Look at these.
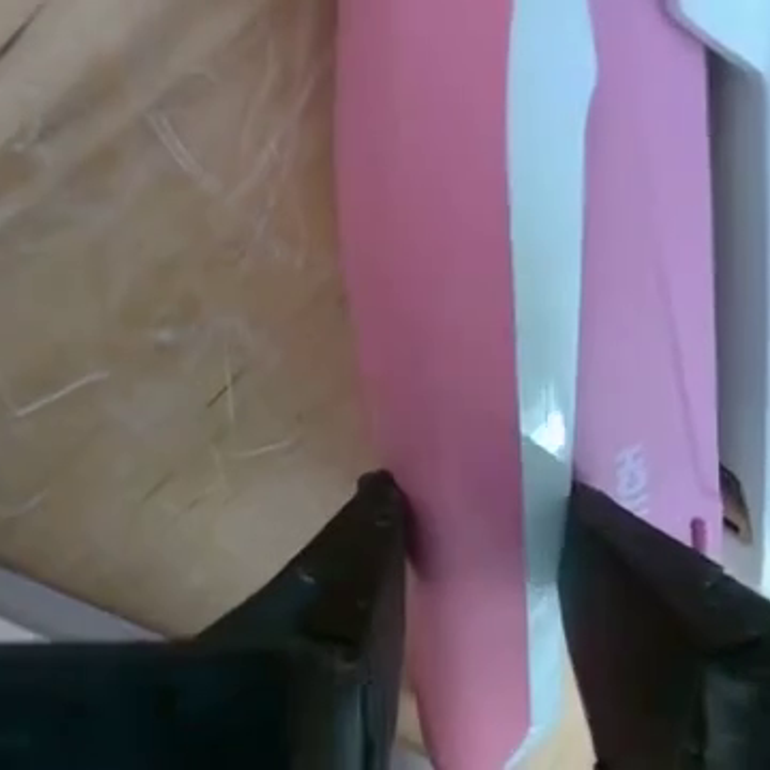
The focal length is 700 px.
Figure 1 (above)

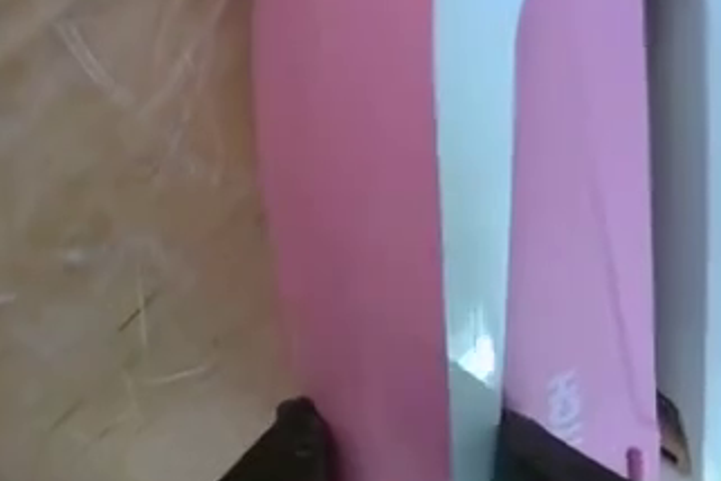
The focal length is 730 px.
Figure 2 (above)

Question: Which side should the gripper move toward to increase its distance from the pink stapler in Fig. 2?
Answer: Left

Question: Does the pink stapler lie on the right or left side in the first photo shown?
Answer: Right

